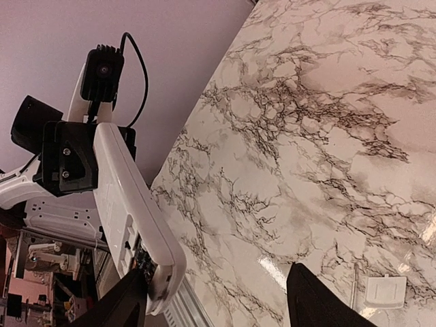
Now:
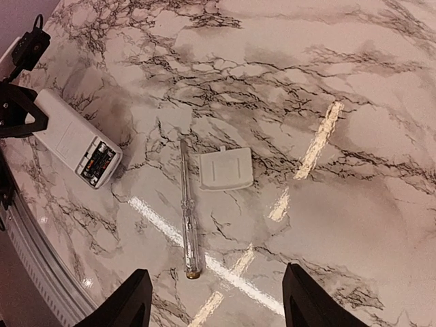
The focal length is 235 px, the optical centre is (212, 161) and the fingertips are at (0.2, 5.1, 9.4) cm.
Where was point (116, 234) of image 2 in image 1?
[281, 323]
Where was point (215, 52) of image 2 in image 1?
[387, 185]
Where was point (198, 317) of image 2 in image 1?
out of view
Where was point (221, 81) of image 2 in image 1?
[391, 216]
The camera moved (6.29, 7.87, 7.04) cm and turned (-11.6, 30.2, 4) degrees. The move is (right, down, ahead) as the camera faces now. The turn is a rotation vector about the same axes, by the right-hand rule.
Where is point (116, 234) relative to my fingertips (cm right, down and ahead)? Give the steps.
Same point in image 1: (281, 323)
Lens distortion: too large to triangulate
Estimated depth ≈ 24.5 cm
Right of the camera ≈ -11.1 cm
Down from the camera ≈ 8.3 cm
Offset = (right, down, depth) - fingertips = (-11.1, 8.3, 24.5) - (0.2, 5.1, 9.4) = (-11.3, 3.2, 15.1) cm
Would closing now pinch that exact spot? no
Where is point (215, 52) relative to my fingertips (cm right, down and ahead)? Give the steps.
Same point in image 1: (387, 185)
Lens distortion: too large to triangulate
Estimated depth ≈ 22.7 cm
Right of the camera ≈ 0.3 cm
Down from the camera ≈ -11.4 cm
Offset = (right, down, depth) - fingertips = (0.3, -11.4, 22.7) - (0.2, 5.1, 9.4) = (0.1, -16.5, 13.3) cm
Would closing now pinch that exact spot? no
